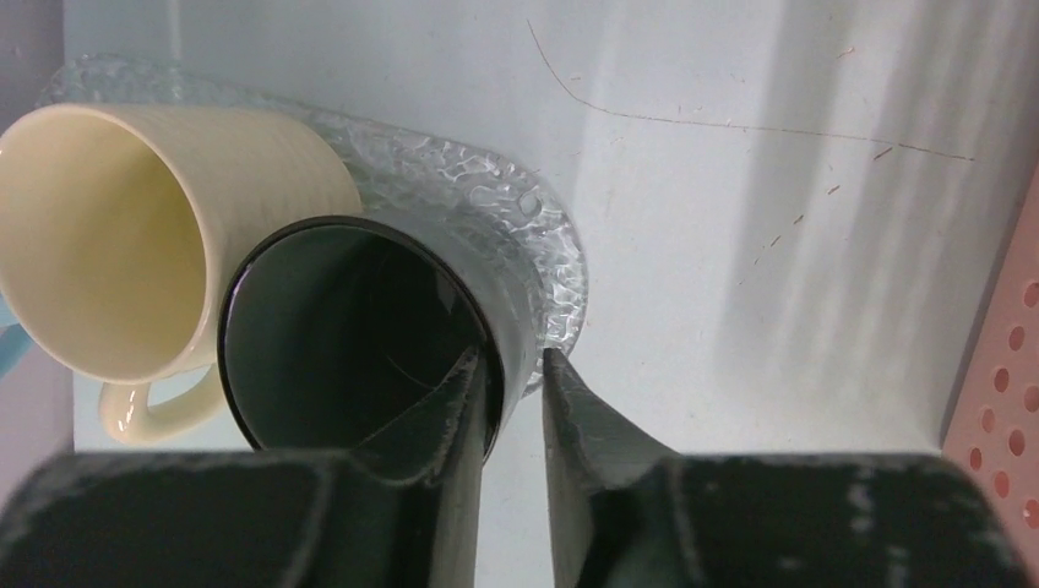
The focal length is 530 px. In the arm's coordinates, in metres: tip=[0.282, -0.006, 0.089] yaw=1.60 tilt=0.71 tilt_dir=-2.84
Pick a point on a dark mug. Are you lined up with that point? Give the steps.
Dark mug: pixel (365, 294)
Going straight down, the gripper lands at: (562, 304)
Gap right in the image ≈ -0.080 m
Gap up in the image ≈ 0.006 m
Image right, in the arm's axes = (cos(yaw), sin(yaw)) = (cos(1.60), sin(1.60)) = (-0.029, 1.000)
Image up, in the arm's axes = (-sin(yaw), cos(yaw)) = (-1.000, -0.029)
Move = gap right * image right + gap up * image up = -0.080 * (-0.029, 1.000) + 0.006 * (-1.000, -0.029) = (-0.004, -0.080) m
Goal = tip + move = (0.282, -0.006) + (-0.004, -0.080) = (0.278, -0.086) m
Distance to move = sqrt((-0.004)^2 + (-0.080)^2) = 0.080 m
Lined up (within 0.02 m)? 0.080 >= 0.02, so no
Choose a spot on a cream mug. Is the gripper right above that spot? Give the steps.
Cream mug: pixel (150, 190)
Going straight down, the gripper lands at: (562, 304)
Gap right in the image ≈ -0.172 m
Gap up in the image ≈ 0.050 m
Image right, in the arm's axes = (cos(yaw), sin(yaw)) = (cos(1.60), sin(1.60)) = (-0.029, 1.000)
Image up, in the arm's axes = (-sin(yaw), cos(yaw)) = (-1.000, -0.029)
Move = gap right * image right + gap up * image up = -0.172 * (-0.029, 1.000) + 0.050 * (-1.000, -0.029) = (-0.045, -0.173) m
Goal = tip + move = (0.282, -0.006) + (-0.045, -0.173) = (0.237, -0.179) m
Distance to move = sqrt((-0.045)^2 + (-0.173)^2) = 0.179 m
Lined up (within 0.02 m)? 0.179 >= 0.02, so no
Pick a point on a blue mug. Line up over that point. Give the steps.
Blue mug: pixel (9, 343)
Going straight down, the gripper lands at: (562, 304)
Gap right in the image ≈ -0.238 m
Gap up in the image ≈ -0.016 m
Image right, in the arm's axes = (cos(yaw), sin(yaw)) = (cos(1.60), sin(1.60)) = (-0.029, 1.000)
Image up, in the arm's axes = (-sin(yaw), cos(yaw)) = (-1.000, -0.029)
Move = gap right * image right + gap up * image up = -0.238 * (-0.029, 1.000) + (-0.016) * (-1.000, -0.029) = (0.023, -0.238) m
Goal = tip + move = (0.282, -0.006) + (0.023, -0.238) = (0.305, -0.244) m
Distance to move = sqrt(0.023^2 + (-0.238)^2) = 0.239 m
Already lined up (within 0.02 m)? 0.239 >= 0.02, so no
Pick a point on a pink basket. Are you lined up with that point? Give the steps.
Pink basket: pixel (994, 428)
Going straight down, the gripper lands at: (562, 304)
Gap right in the image ≈ 0.147 m
Gap up in the image ≈ -0.029 m
Image right, in the arm's axes = (cos(yaw), sin(yaw)) = (cos(1.60), sin(1.60)) = (-0.029, 1.000)
Image up, in the arm's axes = (-sin(yaw), cos(yaw)) = (-1.000, -0.029)
Move = gap right * image right + gap up * image up = 0.147 * (-0.029, 1.000) + (-0.029) * (-1.000, -0.029) = (0.025, 0.148) m
Goal = tip + move = (0.282, -0.006) + (0.025, 0.148) = (0.307, 0.142) m
Distance to move = sqrt(0.025^2 + 0.148^2) = 0.150 m
Lined up (within 0.02 m)? 0.150 >= 0.02, so no
